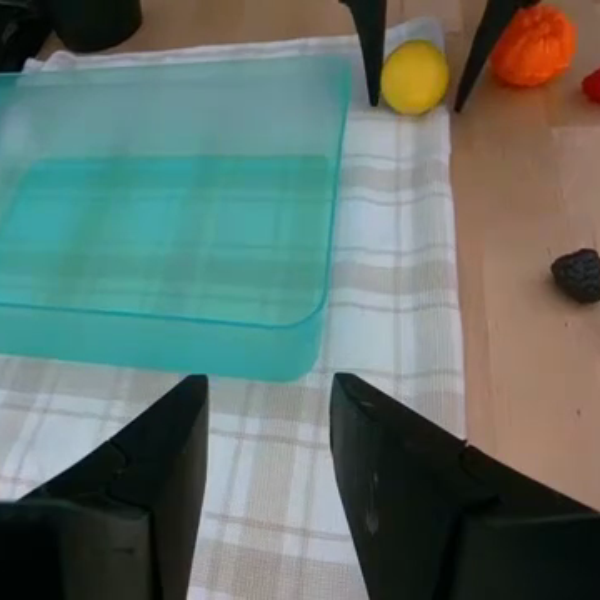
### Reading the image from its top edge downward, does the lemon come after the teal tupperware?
no

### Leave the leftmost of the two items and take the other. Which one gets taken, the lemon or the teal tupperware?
the lemon

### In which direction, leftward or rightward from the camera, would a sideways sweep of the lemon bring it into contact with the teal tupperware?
leftward

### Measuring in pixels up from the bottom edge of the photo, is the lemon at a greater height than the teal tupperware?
yes

